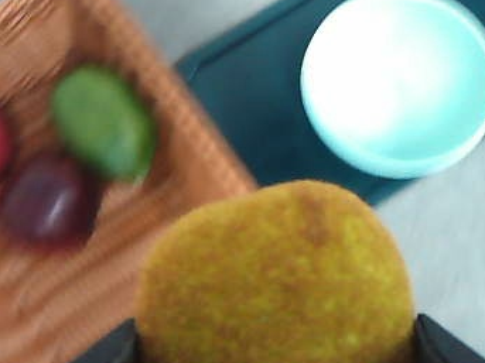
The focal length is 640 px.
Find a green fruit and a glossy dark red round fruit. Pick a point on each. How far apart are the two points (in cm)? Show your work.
Green fruit: at (106, 127), depth ≈ 38.9 cm
Glossy dark red round fruit: at (50, 201), depth ≈ 37.5 cm
Offset in the image plane ≈ 5.3 cm
Depth offset = 38.9 - 37.5 = 1.4 cm
Straight-line distance = √(offset in the image plane² + depth offset²) = √(5.3² + 1.4²) = 5.5 cm
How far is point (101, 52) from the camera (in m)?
0.429
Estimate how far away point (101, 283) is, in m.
0.424
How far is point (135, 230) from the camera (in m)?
0.431
